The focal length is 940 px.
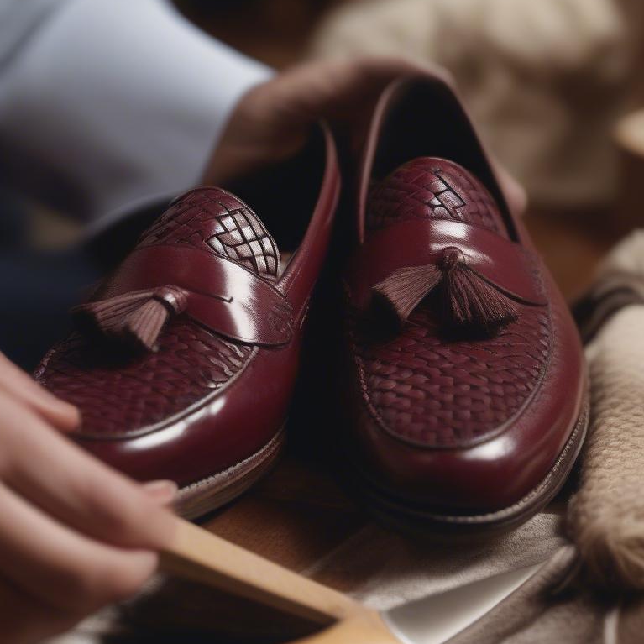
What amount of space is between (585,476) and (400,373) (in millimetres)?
112

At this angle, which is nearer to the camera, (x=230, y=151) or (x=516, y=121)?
(x=230, y=151)

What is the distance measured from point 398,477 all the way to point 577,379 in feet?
0.43

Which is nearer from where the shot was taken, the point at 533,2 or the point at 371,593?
the point at 371,593

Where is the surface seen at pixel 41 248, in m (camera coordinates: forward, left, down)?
(1.16, 0.35, -0.09)

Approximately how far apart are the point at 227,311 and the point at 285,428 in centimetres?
8

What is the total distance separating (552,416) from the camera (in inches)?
18.3

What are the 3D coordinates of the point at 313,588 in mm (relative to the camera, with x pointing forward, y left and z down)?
(401, 4, 114)

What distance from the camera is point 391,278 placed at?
0.50 meters

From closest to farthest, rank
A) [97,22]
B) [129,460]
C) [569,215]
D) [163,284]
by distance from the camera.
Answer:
[129,460], [163,284], [97,22], [569,215]

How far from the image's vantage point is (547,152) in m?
1.45

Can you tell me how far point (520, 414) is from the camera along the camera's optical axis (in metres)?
0.45

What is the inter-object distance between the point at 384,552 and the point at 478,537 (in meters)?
0.05

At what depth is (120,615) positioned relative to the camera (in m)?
0.41

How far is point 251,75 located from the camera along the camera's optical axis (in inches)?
35.5

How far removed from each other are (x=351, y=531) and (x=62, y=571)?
198mm

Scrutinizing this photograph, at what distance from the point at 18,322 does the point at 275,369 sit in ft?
1.20

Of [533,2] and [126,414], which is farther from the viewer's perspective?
[533,2]

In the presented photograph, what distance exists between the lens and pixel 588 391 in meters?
0.55

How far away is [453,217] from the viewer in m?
0.55

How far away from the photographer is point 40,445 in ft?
1.09

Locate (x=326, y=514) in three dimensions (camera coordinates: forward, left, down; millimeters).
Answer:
(512, -2, 105)

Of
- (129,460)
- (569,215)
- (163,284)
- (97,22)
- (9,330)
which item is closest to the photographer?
(129,460)
